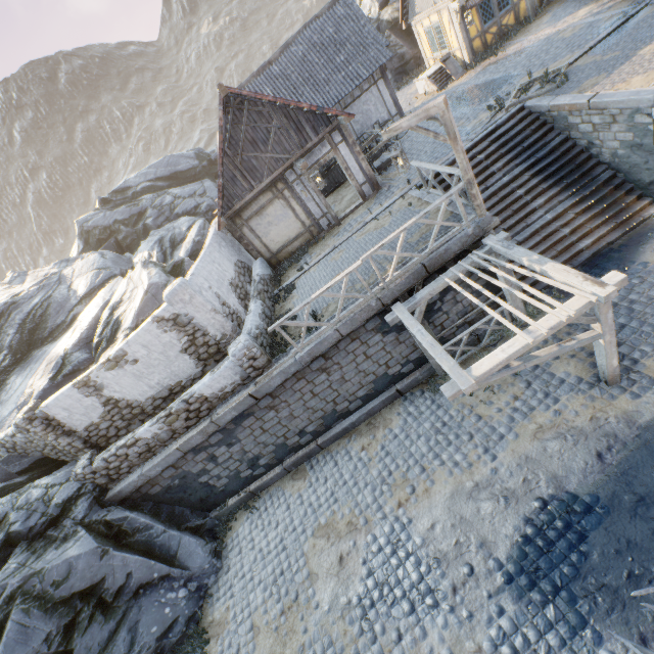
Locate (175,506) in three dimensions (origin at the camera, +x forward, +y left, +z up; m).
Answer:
(11.02, 5.12, -6.05)

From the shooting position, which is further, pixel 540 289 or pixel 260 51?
pixel 260 51

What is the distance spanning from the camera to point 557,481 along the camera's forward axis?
22.2ft

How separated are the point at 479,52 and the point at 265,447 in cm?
2125

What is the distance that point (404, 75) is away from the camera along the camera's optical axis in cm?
2350

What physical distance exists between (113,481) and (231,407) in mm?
4771

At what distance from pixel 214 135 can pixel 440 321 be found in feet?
197

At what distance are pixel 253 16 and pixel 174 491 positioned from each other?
10199cm

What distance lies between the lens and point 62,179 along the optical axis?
76188mm

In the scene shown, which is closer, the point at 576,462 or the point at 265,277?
the point at 576,462

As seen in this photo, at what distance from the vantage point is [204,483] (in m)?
10.8

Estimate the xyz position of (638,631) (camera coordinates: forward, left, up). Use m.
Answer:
(5.05, -4.81, -4.70)

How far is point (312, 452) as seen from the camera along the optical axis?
10.7 m

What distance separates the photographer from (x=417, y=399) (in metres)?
9.98

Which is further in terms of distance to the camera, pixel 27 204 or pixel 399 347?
pixel 27 204

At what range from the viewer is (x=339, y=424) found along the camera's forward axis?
34.7ft

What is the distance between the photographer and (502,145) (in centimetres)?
1109

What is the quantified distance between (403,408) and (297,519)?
4546 millimetres

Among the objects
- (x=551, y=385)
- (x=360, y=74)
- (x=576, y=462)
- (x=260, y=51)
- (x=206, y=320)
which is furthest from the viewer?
(x=260, y=51)

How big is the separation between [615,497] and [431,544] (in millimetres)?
3702

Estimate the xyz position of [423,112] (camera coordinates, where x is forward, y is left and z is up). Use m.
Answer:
(7.01, -2.07, 4.59)

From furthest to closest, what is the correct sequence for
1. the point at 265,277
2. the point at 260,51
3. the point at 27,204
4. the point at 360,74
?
the point at 27,204, the point at 260,51, the point at 360,74, the point at 265,277

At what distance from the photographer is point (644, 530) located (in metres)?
5.67
